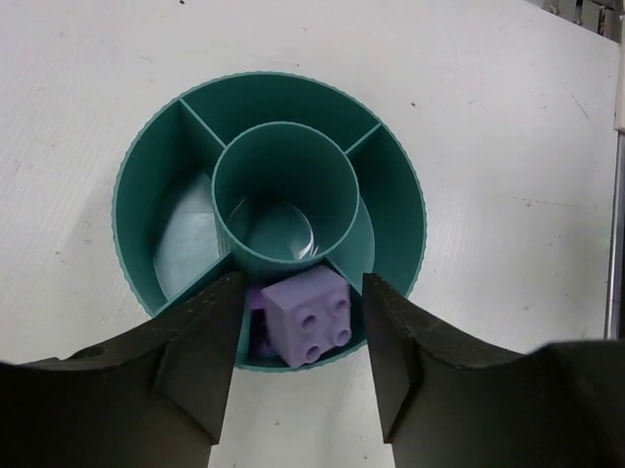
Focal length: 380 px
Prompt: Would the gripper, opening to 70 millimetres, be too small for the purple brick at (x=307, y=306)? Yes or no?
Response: No

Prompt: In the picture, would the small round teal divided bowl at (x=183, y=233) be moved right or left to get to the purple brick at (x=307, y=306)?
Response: right

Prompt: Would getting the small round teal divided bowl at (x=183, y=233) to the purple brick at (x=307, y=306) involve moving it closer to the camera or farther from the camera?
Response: closer

